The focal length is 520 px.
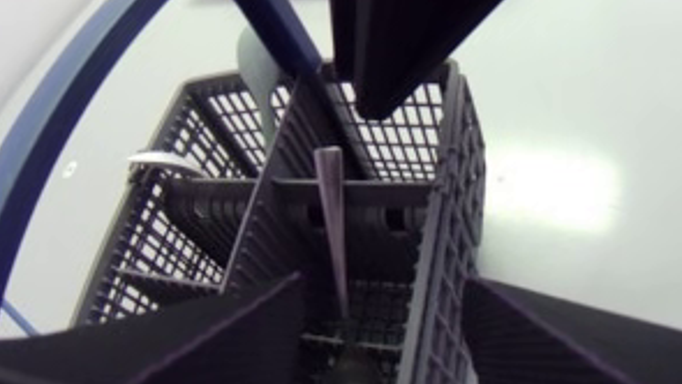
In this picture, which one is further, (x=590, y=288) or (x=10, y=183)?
(x=590, y=288)

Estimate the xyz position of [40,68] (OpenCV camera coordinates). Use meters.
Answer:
(-0.426, -0.165, 0.637)

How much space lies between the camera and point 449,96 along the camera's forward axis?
206 mm

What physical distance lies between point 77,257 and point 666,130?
0.456m

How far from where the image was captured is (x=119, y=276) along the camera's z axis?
0.225 metres

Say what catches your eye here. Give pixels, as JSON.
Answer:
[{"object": "shiny metal spoon", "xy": [331, 232]}]

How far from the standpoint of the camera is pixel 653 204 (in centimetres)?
26.8

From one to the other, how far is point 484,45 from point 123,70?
39.0 cm

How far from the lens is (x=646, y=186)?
0.276 m

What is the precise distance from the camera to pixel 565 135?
1.031ft

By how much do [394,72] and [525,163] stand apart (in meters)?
0.192

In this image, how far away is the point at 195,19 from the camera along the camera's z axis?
0.548 metres

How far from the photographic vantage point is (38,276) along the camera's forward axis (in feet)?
1.331

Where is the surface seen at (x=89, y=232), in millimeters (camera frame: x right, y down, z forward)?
(-217, 37, 414)

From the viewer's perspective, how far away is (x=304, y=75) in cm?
23.8

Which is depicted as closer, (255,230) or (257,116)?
(255,230)

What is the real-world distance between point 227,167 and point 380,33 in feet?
0.599

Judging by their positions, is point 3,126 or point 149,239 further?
point 3,126
